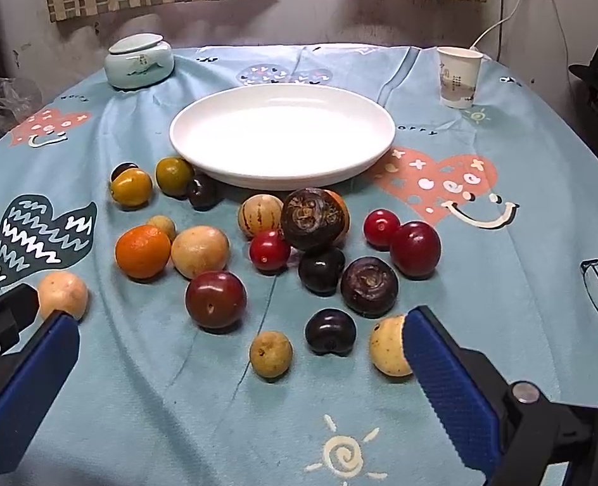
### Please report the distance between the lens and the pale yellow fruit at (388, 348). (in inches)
around 8.5 in

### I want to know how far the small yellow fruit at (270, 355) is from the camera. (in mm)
around 220 mm

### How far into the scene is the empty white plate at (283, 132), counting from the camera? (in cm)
around 46.6 cm

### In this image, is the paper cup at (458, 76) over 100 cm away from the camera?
no

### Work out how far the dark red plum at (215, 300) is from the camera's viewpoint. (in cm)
around 24.3 cm

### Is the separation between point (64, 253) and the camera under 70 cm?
yes

